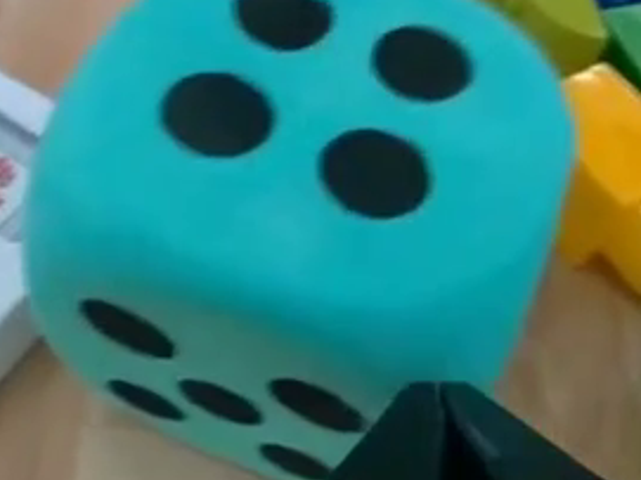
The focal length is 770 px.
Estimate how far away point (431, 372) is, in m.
0.113
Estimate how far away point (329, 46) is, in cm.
12.6
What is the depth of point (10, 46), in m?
0.222
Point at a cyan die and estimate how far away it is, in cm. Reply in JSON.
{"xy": [306, 157], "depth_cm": 11.5}
